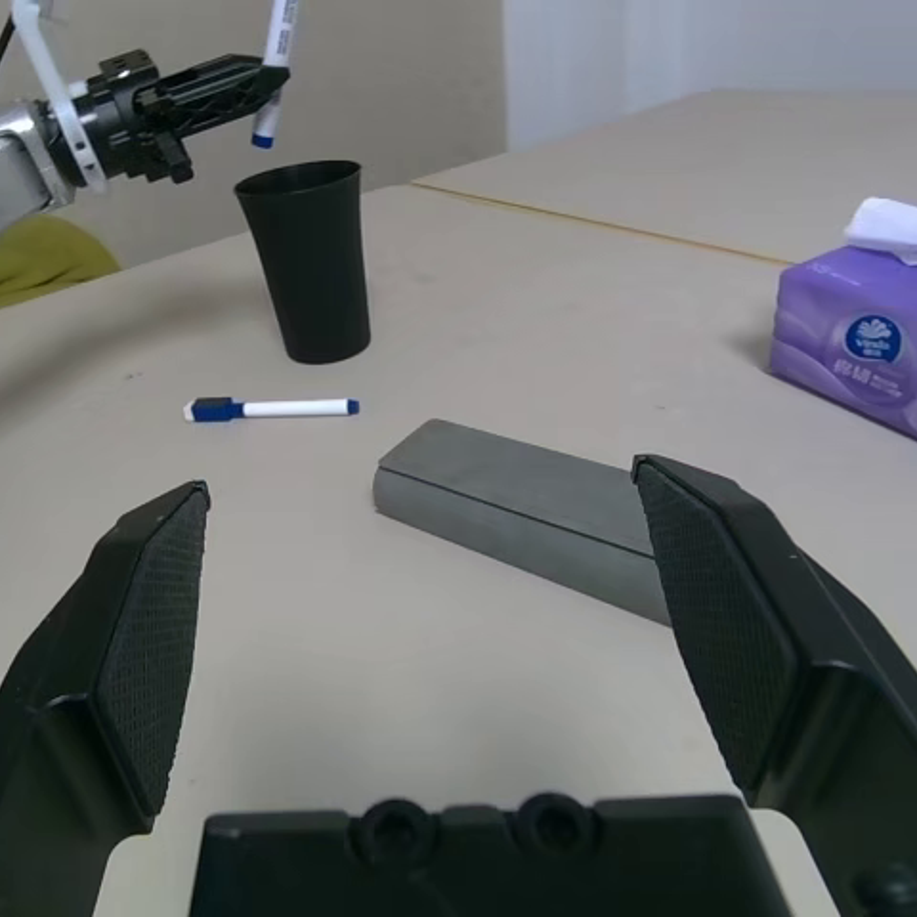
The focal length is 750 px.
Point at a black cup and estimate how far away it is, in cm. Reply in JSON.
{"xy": [300, 209], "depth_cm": 46.1}
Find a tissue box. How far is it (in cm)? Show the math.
Location: (881, 335)
Edges: (874, 416), (903, 264)
Apparent span = sqrt((903 - 874)^2 + (416 - 264)^2) = 155 px
Real span: about 7.4 cm
Distance = focal length * real span / apparent span = 750 * 7.4 / 155 = 35.8 cm
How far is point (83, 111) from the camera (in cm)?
42.0
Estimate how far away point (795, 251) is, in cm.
56.2
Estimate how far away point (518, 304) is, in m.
0.551
